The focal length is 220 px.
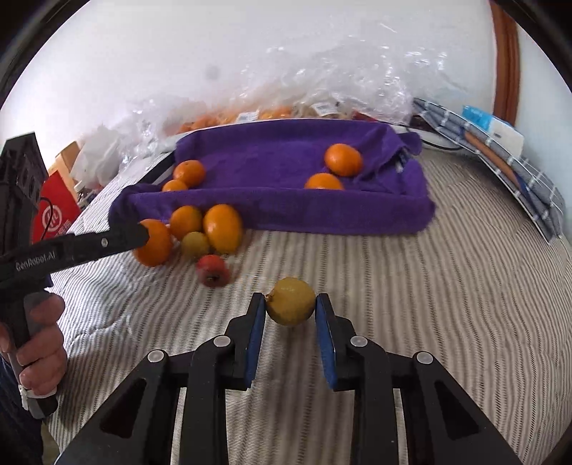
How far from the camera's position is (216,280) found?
154mm

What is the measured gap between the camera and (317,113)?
0.345m

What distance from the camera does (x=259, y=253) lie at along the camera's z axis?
17.8 cm

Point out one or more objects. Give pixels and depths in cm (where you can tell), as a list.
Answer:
- small yellow fruit [291,301]: 11.2 cm
- blue-white box [508,136]
- small yellow-green fruit [195,244]: 16.9 cm
- red box [57,213]
- small red fruit [213,270]: 15.1 cm
- purple towel-lined tray [286,150]: 29.3 cm

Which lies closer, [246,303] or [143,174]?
[246,303]

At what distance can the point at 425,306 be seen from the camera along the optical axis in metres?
0.128

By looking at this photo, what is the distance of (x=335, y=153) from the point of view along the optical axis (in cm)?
21.8

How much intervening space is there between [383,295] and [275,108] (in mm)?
400

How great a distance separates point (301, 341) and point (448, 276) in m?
0.123

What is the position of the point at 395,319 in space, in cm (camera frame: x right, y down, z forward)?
(6.9, 4.9, 12.6)

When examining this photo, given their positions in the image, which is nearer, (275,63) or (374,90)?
(374,90)

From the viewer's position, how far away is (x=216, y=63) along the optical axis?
14.81 inches

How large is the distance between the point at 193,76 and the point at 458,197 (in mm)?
610

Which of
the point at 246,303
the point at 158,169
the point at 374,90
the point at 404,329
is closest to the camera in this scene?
the point at 404,329

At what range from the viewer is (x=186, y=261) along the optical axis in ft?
0.590

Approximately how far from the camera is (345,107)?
32.1 centimetres

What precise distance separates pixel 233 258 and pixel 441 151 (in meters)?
0.370

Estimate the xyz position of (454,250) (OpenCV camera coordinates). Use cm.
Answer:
(14.5, 0.6, 15.5)
